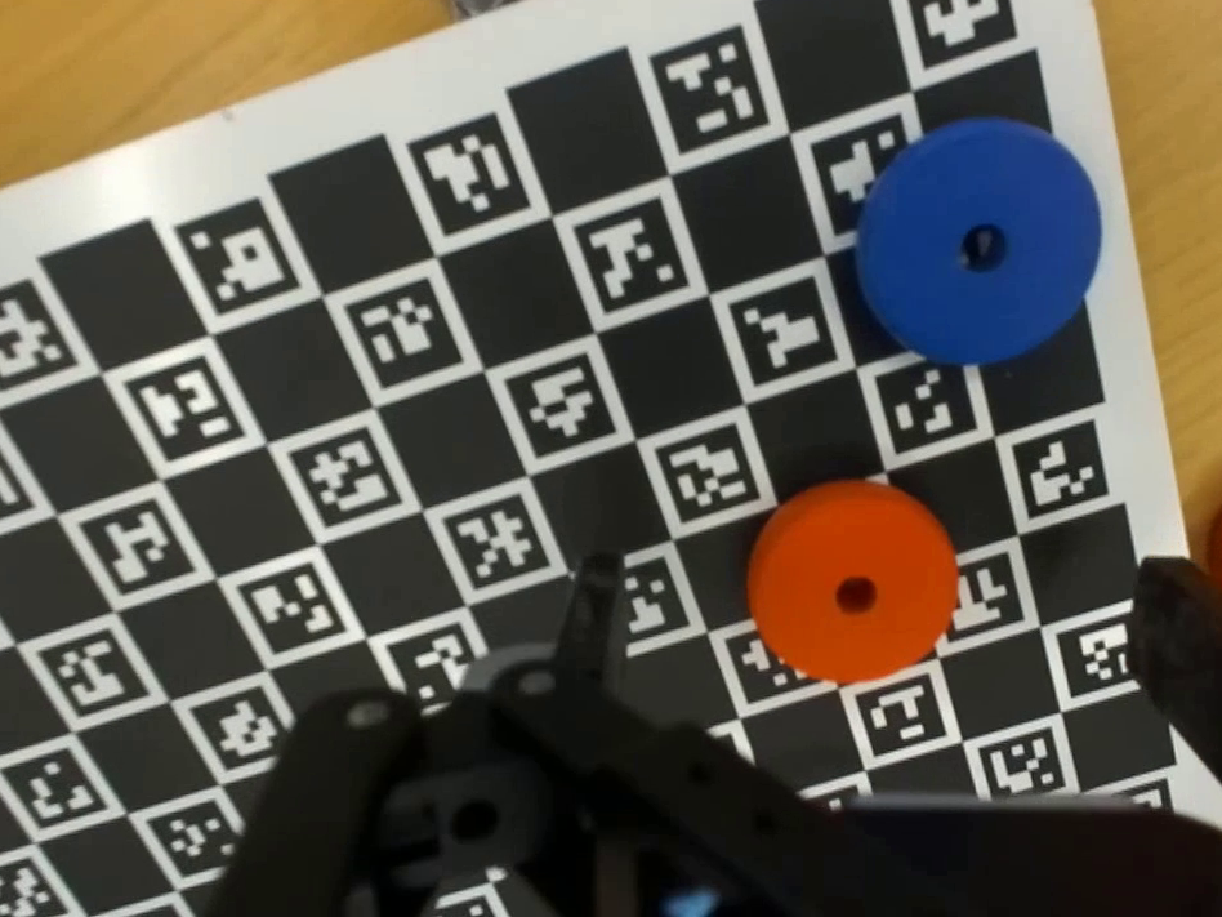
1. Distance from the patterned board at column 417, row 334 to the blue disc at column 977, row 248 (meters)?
Approx. 0.094 meters
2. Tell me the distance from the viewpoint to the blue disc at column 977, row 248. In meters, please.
Approx. 0.155 meters
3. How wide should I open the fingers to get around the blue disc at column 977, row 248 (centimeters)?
Approx. 3.7 centimeters
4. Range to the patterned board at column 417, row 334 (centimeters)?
Approx. 15.7 centimeters
